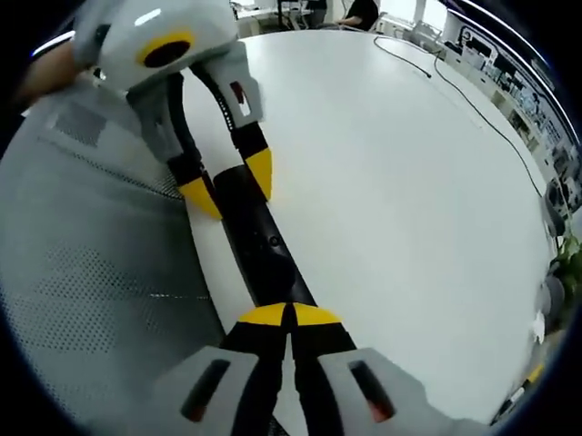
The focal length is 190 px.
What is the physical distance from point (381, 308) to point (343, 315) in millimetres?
33

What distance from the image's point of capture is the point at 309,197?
0.17m

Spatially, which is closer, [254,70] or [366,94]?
[366,94]

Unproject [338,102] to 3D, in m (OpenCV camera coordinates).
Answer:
(0.071, -0.166, 0.233)

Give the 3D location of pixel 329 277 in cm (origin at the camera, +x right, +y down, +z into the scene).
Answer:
(3.2, 4.8, 14.5)

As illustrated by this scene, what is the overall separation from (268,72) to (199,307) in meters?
0.38

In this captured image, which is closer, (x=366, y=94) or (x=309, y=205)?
(x=309, y=205)

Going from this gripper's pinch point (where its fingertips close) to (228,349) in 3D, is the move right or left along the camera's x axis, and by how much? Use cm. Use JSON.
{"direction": "left", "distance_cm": 3.5}

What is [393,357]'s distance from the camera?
0.11 meters

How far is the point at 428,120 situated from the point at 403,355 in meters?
0.33

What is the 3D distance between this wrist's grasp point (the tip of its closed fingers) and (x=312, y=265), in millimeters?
29

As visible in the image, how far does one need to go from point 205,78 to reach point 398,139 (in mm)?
223

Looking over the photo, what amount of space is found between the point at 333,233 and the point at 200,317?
136 mm

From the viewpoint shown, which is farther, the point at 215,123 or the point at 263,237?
the point at 215,123

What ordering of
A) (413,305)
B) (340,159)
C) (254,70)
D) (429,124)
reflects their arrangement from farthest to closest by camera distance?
(254,70) → (429,124) → (340,159) → (413,305)

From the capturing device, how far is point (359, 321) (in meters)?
0.13

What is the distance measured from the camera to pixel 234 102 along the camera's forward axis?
0.11 meters

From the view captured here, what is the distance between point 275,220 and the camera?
0.17 m

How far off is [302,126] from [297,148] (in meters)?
0.04

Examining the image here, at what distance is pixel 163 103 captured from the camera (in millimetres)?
90

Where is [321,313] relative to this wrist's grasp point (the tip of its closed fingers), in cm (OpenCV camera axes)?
(0.6, -0.5, -3.7)

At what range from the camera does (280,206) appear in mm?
171

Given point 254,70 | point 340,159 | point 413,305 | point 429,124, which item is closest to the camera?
point 413,305

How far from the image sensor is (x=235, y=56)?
0.09 metres

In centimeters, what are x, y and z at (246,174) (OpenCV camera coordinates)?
(-3.8, -3.9, 17.0)

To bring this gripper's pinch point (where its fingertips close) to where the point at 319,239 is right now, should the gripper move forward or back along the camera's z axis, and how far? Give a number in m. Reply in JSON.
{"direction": "forward", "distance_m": 0.030}

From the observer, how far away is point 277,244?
0.484ft
